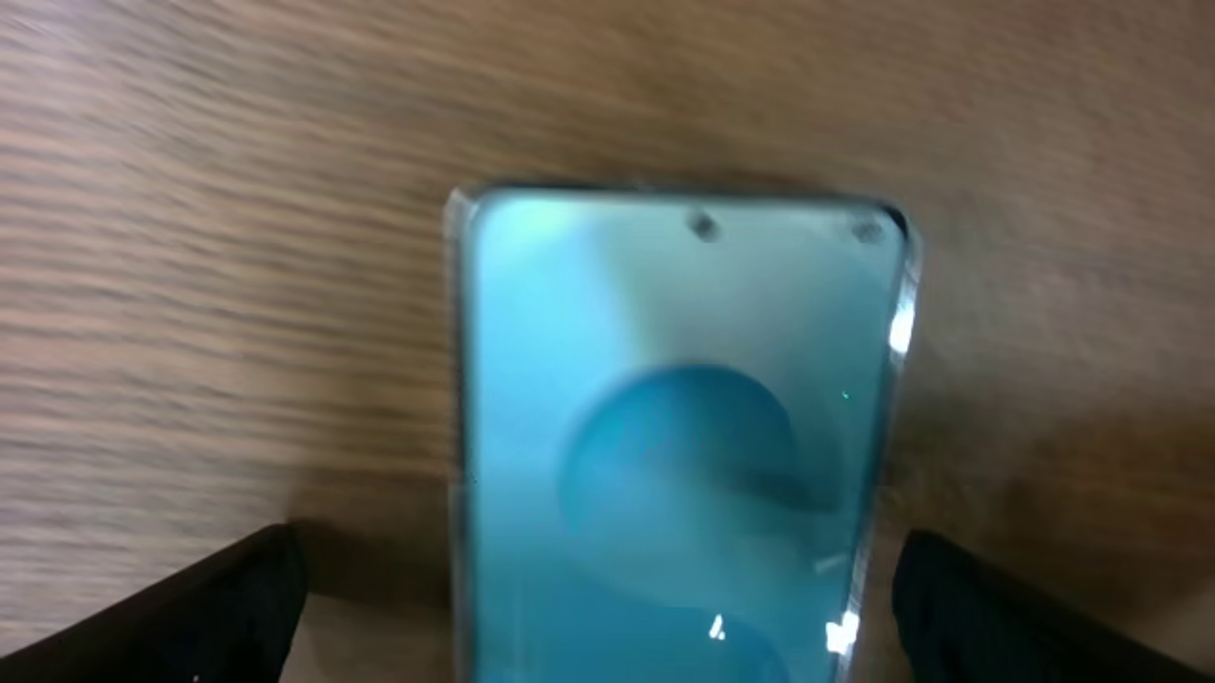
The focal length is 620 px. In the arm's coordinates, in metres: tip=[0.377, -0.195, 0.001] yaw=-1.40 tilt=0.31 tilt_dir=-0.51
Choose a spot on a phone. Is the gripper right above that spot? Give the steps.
Phone: at (686, 321)
Going straight down, the gripper lands at: (599, 553)
Offset right in the picture ≈ 0.014 m
Offset up in the picture ≈ 0.037 m
Picture right, in the arm's axes = (cos(yaw), sin(yaw)) = (cos(-1.40), sin(-1.40)) = (0.170, -0.985)
Picture up, in the arm's axes = (-sin(yaw), cos(yaw)) = (0.985, 0.170)
Move = offset right × picture right + offset up × picture up = 0.014 × (0.170, -0.985) + 0.037 × (0.985, 0.170) = (0.039, -0.007) m
Goal = tip + move = (0.377, -0.195) + (0.039, -0.007) = (0.416, -0.202) m
Distance to move = √(0.039² + (-0.007)²) = 0.040 m
Lined up (within 0.02 m)? 0.040 ≥ 0.02, so no
